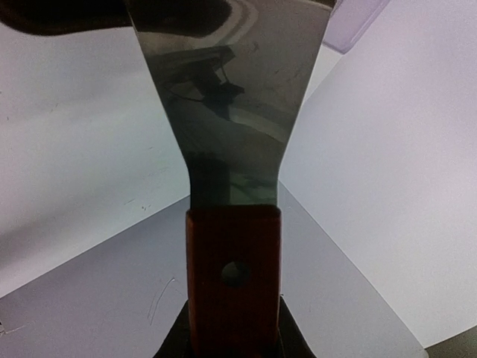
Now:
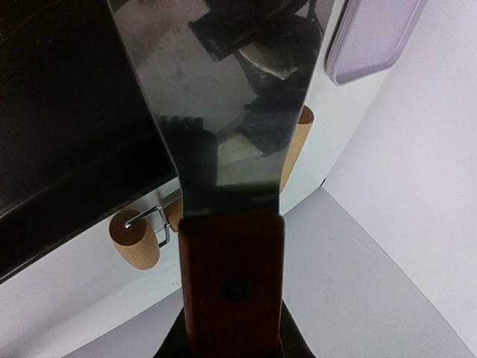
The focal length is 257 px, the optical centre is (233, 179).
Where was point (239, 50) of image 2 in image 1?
moved
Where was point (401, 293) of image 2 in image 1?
[332, 257]
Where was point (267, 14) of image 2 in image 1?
moved
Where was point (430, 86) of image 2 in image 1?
[368, 77]
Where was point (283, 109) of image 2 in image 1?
on the gripper
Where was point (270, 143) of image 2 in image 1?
moved
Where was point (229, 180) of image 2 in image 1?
moved
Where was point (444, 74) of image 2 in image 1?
[381, 70]
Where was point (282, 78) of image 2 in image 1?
moved
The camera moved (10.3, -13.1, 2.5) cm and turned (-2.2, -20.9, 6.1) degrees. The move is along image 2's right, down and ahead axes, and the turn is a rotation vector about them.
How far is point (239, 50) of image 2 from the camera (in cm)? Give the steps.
Match in image 1: it moved, so can't triangulate
Estimated depth ~ 4.8 cm
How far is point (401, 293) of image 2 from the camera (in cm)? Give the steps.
Match in image 1: (332, 257)
Lens distortion: too large to triangulate
Estimated depth ~ 50.7 cm
